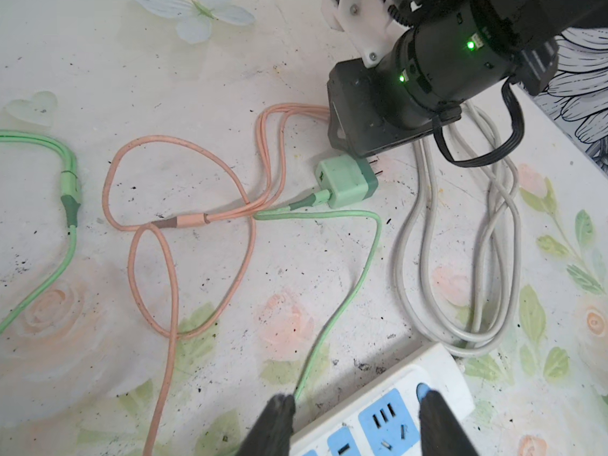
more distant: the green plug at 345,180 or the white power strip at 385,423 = the green plug
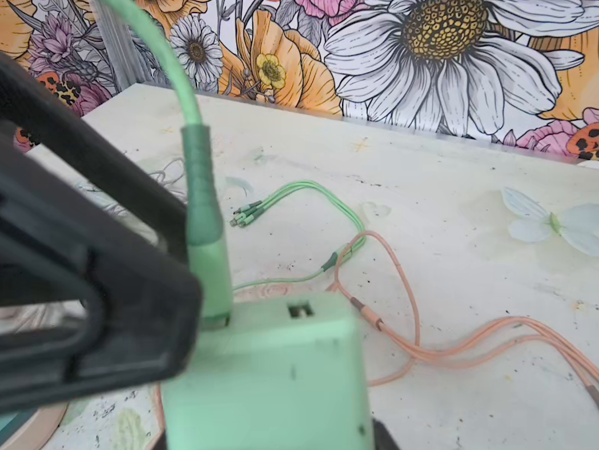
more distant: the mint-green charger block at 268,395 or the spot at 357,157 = the spot at 357,157
